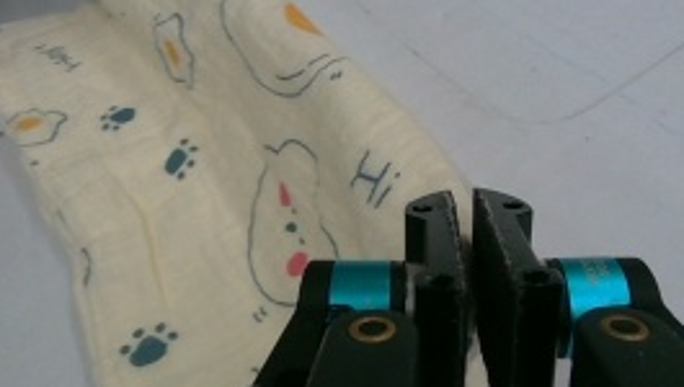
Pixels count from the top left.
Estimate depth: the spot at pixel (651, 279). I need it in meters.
0.075 meters

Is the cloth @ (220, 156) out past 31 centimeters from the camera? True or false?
False

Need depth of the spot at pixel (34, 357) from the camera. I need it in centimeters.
19.6 centimeters

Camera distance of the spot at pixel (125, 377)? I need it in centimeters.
18.0 centimeters

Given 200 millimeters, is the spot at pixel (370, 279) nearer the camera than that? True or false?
True

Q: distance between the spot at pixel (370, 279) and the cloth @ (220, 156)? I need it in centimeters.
15.2 centimeters

